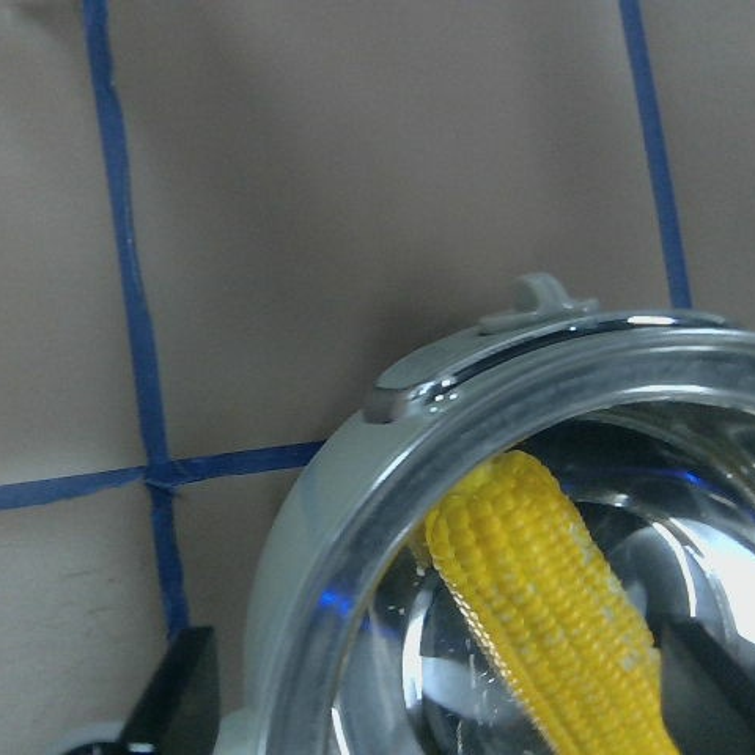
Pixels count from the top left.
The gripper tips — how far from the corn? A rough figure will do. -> 3 inches
